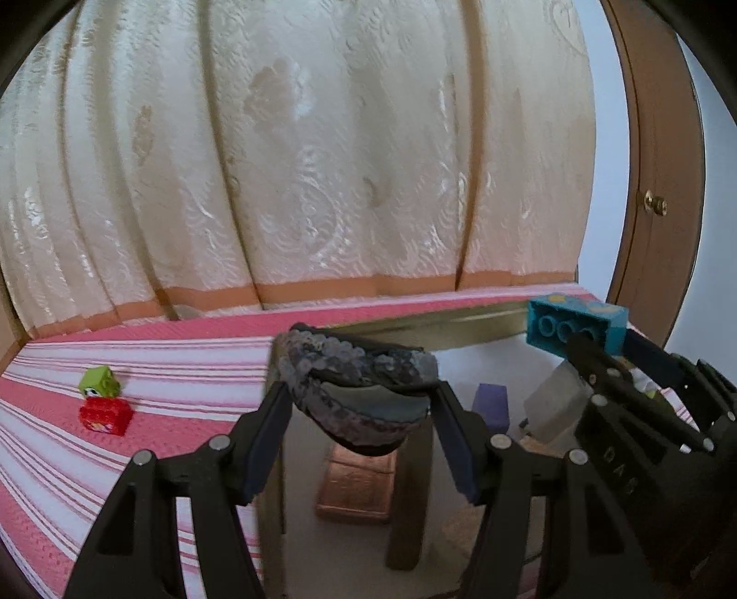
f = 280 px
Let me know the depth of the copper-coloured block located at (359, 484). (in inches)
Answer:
Roughly 5.4 in.
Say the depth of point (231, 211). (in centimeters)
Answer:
29.3 cm.
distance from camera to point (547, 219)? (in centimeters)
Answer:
That's 33.5 cm.
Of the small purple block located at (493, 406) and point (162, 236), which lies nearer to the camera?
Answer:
The small purple block located at (493, 406).
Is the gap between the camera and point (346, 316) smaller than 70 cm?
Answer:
Yes.
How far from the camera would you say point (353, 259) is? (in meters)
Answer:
Depth: 0.341 m.
